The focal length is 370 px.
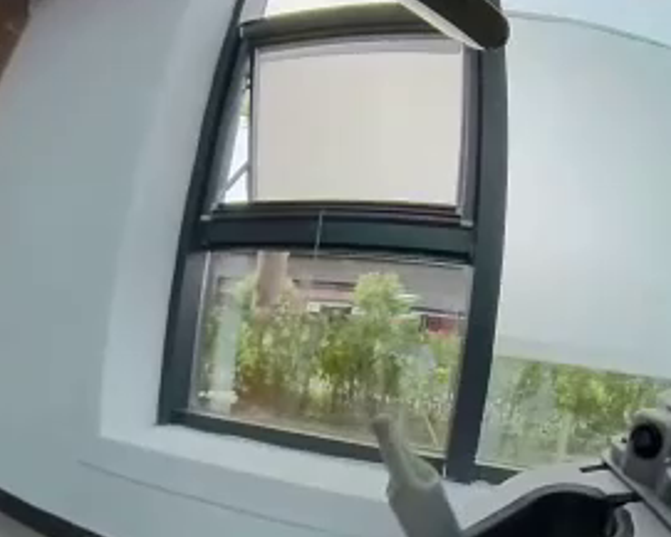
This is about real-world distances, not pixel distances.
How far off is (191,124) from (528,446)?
1494 millimetres

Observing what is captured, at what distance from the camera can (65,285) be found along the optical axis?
3.280 feet

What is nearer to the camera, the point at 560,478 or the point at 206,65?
the point at 560,478

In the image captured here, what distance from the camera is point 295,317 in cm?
119.2

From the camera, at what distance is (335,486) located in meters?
0.695

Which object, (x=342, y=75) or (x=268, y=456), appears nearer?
(x=268, y=456)

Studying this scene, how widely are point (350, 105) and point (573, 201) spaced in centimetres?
79.5

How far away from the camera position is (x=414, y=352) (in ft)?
3.519

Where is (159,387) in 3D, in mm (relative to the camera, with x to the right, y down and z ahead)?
(-577, 359, 1098)

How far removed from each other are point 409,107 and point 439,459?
44.67 inches

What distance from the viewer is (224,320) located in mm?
1250

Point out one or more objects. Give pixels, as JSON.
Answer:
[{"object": "large dark-framed window", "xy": [350, 243]}]

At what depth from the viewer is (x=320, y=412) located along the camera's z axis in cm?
108.2

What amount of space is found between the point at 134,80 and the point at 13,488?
1423 mm

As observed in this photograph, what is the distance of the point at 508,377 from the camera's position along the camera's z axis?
3.271 feet

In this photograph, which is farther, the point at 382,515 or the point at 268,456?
the point at 268,456

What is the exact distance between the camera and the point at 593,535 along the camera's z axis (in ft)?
0.408

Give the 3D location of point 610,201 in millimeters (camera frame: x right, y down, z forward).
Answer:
(845, -260, 1082)
